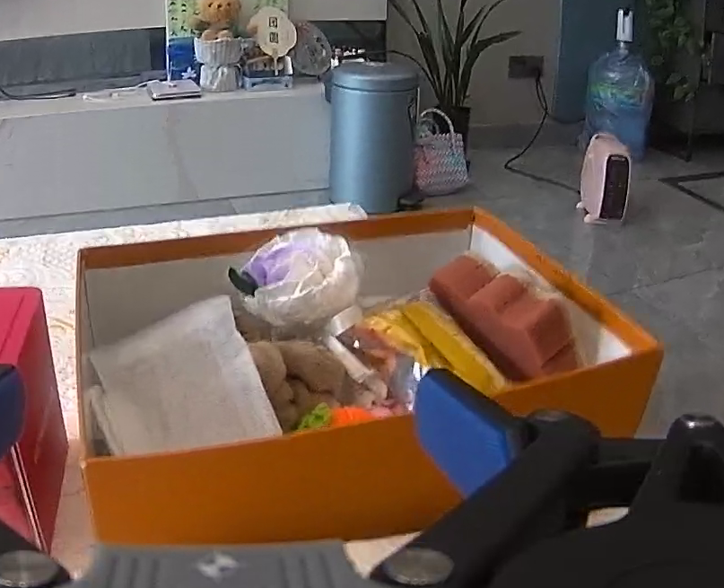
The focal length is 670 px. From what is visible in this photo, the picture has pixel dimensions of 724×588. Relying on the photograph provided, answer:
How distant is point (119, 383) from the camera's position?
0.36 metres

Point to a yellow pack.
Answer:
(430, 335)

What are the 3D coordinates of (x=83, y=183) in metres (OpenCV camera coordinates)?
(-0.761, -0.299, 1.726)

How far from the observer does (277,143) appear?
1.88m

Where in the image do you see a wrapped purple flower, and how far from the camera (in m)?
[294, 267], 0.396 m

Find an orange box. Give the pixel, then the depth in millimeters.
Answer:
(321, 475), 273 millimeters

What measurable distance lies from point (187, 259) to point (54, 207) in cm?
151.0

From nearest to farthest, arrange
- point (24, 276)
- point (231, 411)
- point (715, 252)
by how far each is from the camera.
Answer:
point (231, 411)
point (24, 276)
point (715, 252)

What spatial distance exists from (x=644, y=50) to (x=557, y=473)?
2806 mm

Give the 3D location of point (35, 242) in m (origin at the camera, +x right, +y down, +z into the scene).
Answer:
(-0.336, -0.049, 0.640)

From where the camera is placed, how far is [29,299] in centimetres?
32.2

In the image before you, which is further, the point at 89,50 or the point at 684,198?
the point at 684,198

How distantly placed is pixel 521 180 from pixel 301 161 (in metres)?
0.74

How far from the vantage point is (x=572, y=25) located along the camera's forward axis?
7.732 feet

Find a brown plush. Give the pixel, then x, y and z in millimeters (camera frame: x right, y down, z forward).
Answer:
(294,362), at (-36, 38, 370)

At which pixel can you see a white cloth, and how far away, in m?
(181, 371), 0.352 m

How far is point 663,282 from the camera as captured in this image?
155.6cm

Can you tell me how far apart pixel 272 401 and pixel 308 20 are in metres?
1.89

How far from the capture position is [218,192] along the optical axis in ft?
6.18

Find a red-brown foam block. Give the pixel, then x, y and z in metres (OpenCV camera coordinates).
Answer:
(501,308), at (0.079, 0.009, 0.375)

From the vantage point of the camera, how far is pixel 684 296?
1.49 metres

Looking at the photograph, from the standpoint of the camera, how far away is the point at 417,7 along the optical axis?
2076 mm

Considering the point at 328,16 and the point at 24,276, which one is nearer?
the point at 24,276
